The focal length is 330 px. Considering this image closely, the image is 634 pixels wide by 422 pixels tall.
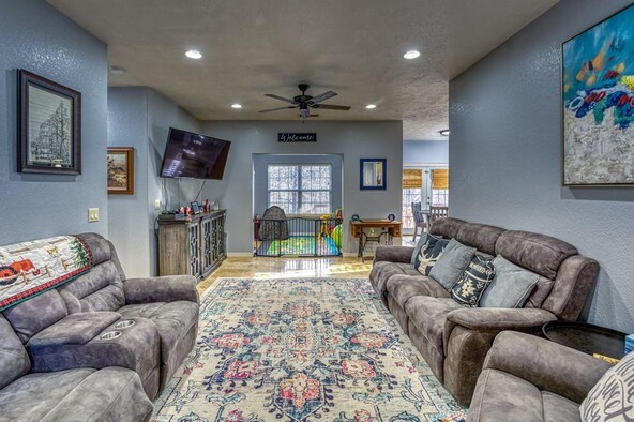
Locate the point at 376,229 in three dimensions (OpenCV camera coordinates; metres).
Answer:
(1.22, 0.39, 6.79)

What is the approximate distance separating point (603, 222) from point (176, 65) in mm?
4056

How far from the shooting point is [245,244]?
22.3 feet

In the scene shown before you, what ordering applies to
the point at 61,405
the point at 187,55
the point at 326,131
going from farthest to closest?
1. the point at 326,131
2. the point at 187,55
3. the point at 61,405

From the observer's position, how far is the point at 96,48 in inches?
115

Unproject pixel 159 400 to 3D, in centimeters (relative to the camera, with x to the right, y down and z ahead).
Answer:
(-104, 124, 212)

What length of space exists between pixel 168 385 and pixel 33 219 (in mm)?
1507

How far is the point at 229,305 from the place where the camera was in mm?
3854

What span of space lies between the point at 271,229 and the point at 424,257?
534cm

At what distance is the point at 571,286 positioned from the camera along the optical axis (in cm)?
209

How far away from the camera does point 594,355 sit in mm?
1734

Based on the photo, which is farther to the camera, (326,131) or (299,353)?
(326,131)

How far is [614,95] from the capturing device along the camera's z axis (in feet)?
6.47

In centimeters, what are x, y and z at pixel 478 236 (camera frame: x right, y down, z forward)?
(157, 25, 324)

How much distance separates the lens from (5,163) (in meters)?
2.03

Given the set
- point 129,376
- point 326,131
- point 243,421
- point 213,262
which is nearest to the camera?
point 129,376

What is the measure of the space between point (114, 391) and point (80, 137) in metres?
2.14

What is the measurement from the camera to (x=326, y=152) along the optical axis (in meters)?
6.77

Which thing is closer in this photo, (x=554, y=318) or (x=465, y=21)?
(x=554, y=318)

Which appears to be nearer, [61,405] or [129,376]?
[61,405]

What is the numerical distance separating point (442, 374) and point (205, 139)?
4.48m

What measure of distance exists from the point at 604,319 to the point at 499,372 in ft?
3.32

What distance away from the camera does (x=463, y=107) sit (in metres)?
4.04
